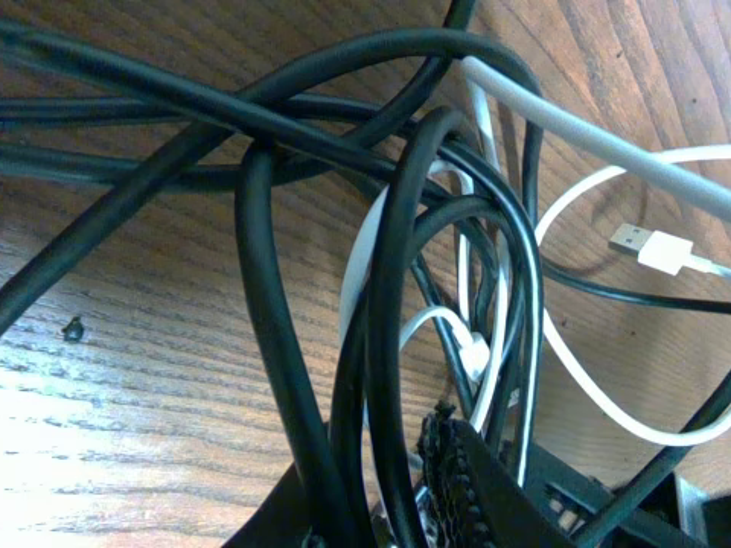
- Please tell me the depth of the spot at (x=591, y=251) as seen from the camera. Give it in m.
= 0.199
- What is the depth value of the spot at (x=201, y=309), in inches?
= 4.6
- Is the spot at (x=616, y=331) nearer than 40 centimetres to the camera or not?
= Yes.
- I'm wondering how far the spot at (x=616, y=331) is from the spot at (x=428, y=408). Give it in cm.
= 12.1
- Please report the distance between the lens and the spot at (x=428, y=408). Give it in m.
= 0.174
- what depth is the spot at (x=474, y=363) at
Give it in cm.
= 15.6
